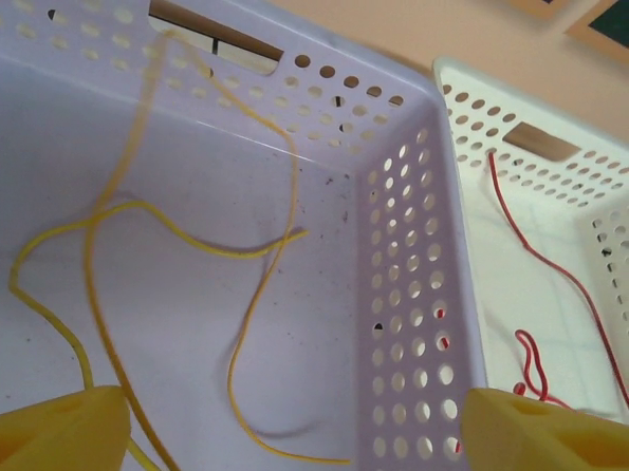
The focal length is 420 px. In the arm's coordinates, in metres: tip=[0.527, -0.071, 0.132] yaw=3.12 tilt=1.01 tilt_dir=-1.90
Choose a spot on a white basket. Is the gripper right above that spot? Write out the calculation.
White basket: at (569, 205)
Where the gripper would land: (180, 438)
Error right in the picture ≈ 0.326 m
Error up in the picture ≈ 0.204 m
Picture right, in the arm's axes = (cos(yaw), sin(yaw)) = (cos(3.12), sin(3.12)) = (-1.000, 0.022)
Picture up, in the arm's axes = (-sin(yaw), cos(yaw)) = (-0.022, -1.000)
Move = error right · picture right + error up · picture up = 0.326 · (-1.000, 0.022) + 0.204 · (-0.022, -1.000) = (-0.330, -0.197) m
Target = tip + move = (0.527, -0.071) + (-0.330, -0.197) = (0.197, -0.268) m
Distance to move = √((-0.330)² + (-0.197)²) = 0.384 m
Lined up (within 0.02 m)? 0.384 ≥ 0.02, so no
